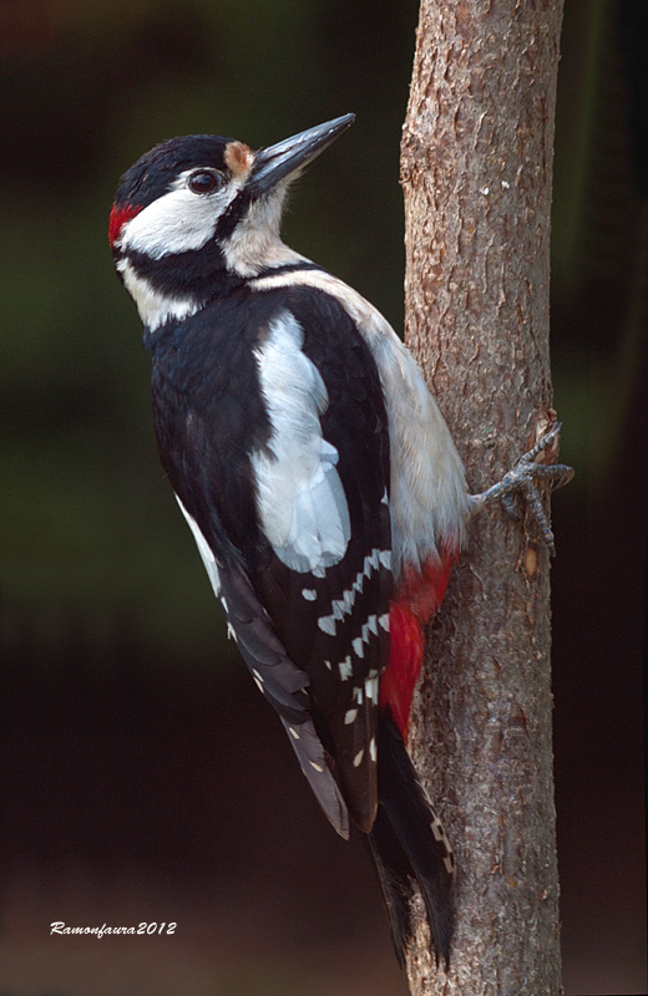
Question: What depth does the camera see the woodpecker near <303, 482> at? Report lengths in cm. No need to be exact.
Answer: 37 cm

